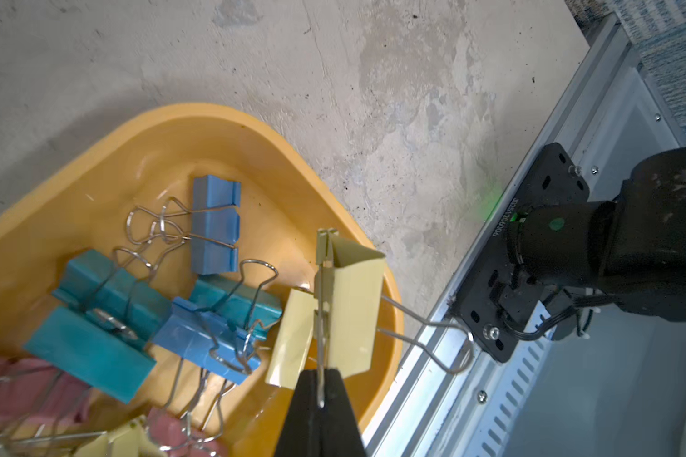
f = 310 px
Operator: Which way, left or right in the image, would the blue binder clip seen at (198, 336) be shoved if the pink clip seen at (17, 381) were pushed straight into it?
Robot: Right
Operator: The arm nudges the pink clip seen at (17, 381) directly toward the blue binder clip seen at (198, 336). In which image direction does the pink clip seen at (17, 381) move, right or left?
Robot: Right
